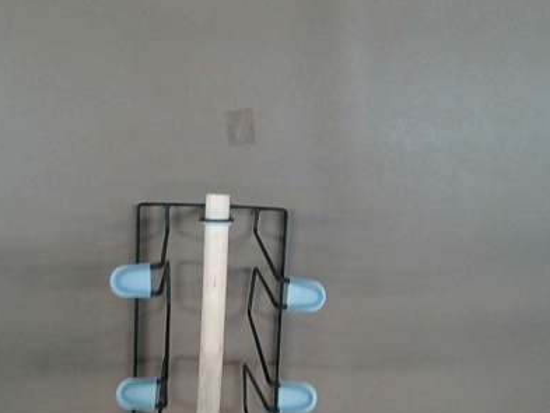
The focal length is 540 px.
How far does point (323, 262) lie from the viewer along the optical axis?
49.0cm

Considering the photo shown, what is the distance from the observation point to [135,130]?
1.524 ft

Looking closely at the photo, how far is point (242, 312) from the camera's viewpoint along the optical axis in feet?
1.585

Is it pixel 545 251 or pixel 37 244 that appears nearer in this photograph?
pixel 37 244

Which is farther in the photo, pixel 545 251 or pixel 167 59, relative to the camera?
pixel 545 251

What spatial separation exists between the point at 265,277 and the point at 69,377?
0.655ft

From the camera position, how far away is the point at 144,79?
1.522ft

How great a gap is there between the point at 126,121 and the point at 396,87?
0.235m

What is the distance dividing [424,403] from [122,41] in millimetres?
424

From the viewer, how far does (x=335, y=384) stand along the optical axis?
1.627ft

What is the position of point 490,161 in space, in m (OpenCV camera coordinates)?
(0.189, -0.038, 0.503)

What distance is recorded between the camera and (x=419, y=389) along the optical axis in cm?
50.5

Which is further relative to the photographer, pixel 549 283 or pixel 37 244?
pixel 549 283

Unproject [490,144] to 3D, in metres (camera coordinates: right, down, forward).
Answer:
(0.188, -0.053, 0.503)

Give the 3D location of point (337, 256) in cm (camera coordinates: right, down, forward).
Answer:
(5.5, 4.6, 49.1)

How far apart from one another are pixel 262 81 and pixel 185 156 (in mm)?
92

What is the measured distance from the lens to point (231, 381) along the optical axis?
19.07 inches

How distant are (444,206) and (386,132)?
0.084m

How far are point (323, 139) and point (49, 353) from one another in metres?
0.310

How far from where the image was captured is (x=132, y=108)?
0.464 metres

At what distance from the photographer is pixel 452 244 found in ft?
1.649
